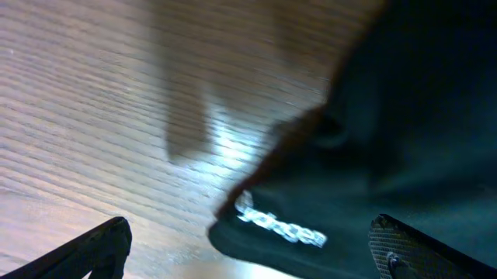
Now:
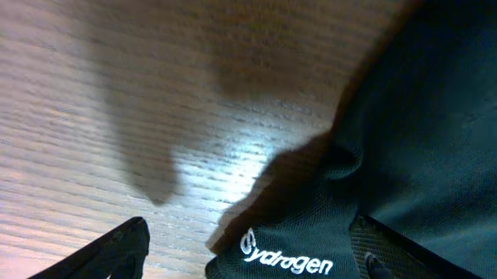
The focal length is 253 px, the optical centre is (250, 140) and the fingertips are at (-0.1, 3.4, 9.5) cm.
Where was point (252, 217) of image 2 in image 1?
[250, 184]
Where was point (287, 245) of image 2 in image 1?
[280, 209]
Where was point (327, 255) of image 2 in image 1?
[320, 226]
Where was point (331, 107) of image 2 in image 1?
[324, 82]
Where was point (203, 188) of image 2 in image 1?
[209, 153]
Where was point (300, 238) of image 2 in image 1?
[293, 204]
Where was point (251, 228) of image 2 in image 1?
[245, 189]
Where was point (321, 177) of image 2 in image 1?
[312, 145]
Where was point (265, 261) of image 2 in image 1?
[260, 223]
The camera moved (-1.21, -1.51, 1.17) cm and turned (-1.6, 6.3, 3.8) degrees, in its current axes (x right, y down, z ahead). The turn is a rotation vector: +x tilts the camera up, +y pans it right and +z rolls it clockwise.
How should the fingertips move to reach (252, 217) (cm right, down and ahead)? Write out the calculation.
Same point in image 1: (250, 184)
Lens distortion: small
With the camera's turn undone = (250, 184) rotated by (1.6, -6.3, -3.8) degrees = (225, 178)
Shift in y = 178 - 217 = -39 px
Pixels from centre = 178 - 140 = 38 px
Depth = (focal length · move down - pixels from centre · move ahead) / shift = (253 · (-1.51) - 38 · 1.17) / (-39) = (-382.03 - 44.46) / (-39) = -426.49 / (-39) = 10.9 cm
Right of the camera = (x - centre x) · depth / focal length = (252 - 250) · 10.9 / 253 = 0.1 cm
Down from the camera = (y - centre y) · depth / focal length = (217 - 140) · 10.9 / 253 = 3.3 cm
Offset = (right, down, depth) - fingertips = (0.1, 3.3, 10.9) - (-0.1, 3.4, 9.5) = (0.2, -0.1, 1.4) cm
Would the fingertips close on that exact spot? maybe
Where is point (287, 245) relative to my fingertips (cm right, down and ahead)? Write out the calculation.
Same point in image 1: (280, 209)
Lens distortion: small
With the camera's turn undone = (280, 209) rotated by (1.6, -6.3, -3.8) degrees = (256, 200)
Shift in y = 200 - 245 = -45 px
Pixels from centre = 200 - 140 = 60 px
Depth = (focal length · move down - pixels from centre · move ahead) / shift = (253 · (-1.51) - 60 · 1.17) / (-45) = (-382.03 - 70.2) / (-45) = -452.23 / (-45) = 10.0 cm
Right of the camera = (x - centre x) · depth / focal length = (287 - 250) · 10.0 / 253 = 1.5 cm
Down from the camera = (y - centre y) · depth / focal length = (245 - 140) · 10.0 / 253 = 4.2 cm
Offset = (right, down, depth) - fingertips = (1.5, 4.2, 10.0) - (-0.1, 3.4, 9.5) = (1.6, 0.8, 0.5) cm
Would the fingertips close on that exact spot? yes
